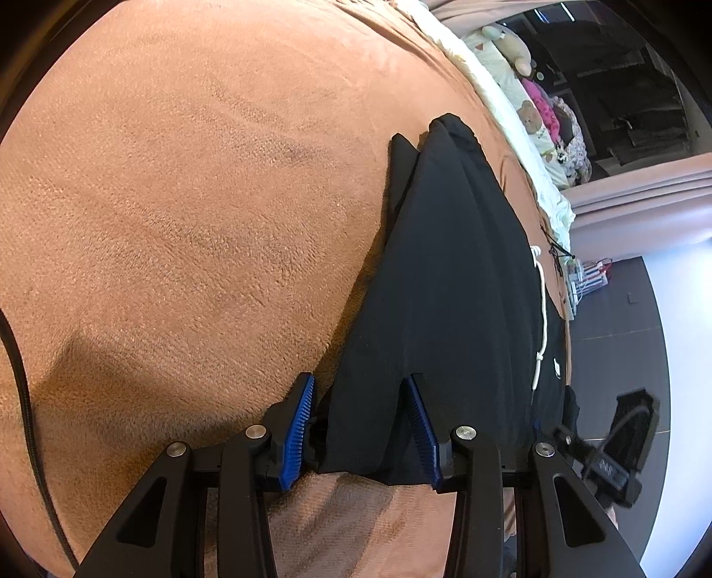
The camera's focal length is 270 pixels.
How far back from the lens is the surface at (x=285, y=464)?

63 mm

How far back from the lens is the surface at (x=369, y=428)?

114 mm

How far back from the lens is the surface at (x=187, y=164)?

88 mm

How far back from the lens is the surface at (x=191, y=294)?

87 mm

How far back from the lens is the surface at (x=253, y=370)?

100 mm

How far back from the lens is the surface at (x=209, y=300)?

92 mm

